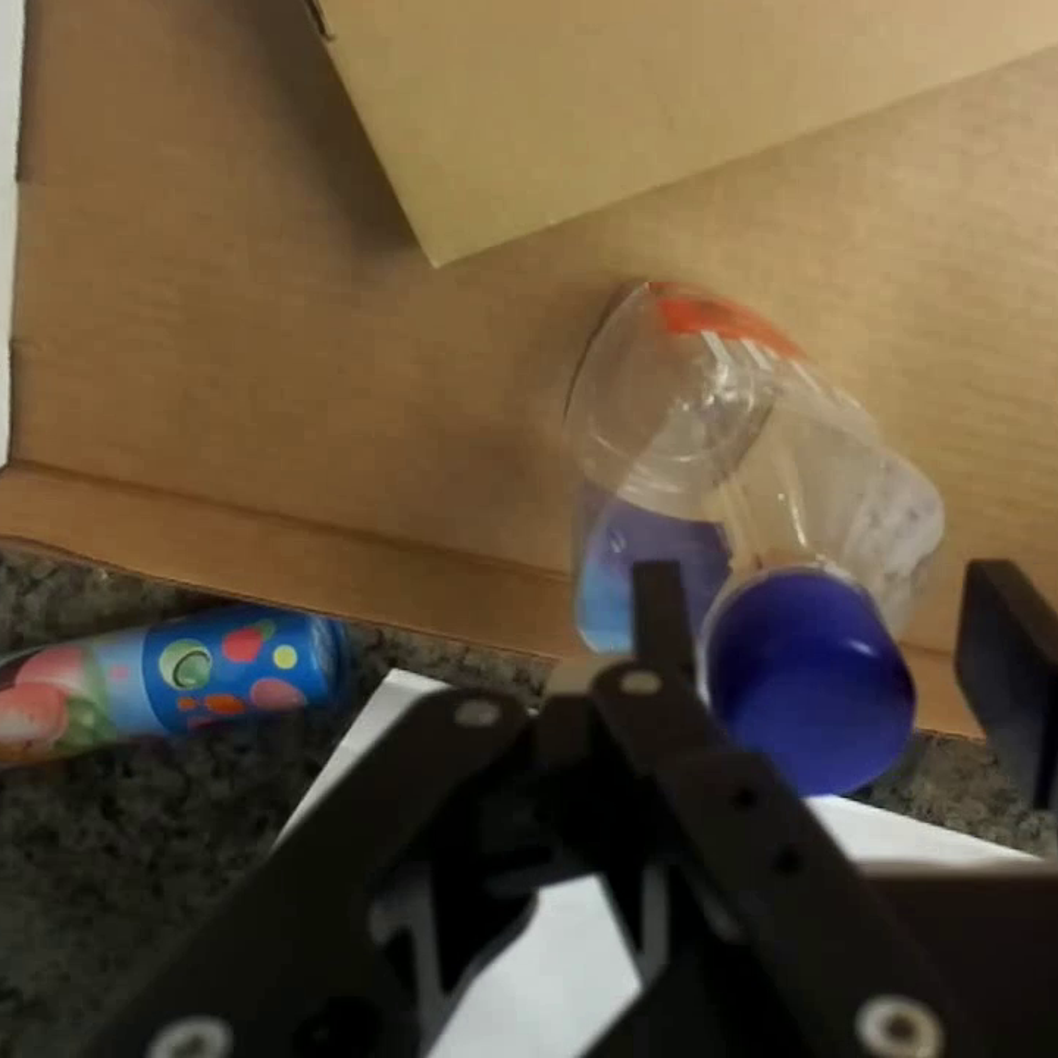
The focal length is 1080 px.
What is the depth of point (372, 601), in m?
0.310
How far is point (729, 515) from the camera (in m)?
0.186
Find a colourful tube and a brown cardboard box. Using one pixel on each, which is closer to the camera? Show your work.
Colourful tube: at (231, 663), depth ≈ 31.5 cm
Brown cardboard box: at (545, 105), depth ≈ 25.8 cm
Compare the depths: 25.8 < 31.5
Answer: brown cardboard box
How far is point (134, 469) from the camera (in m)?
0.320
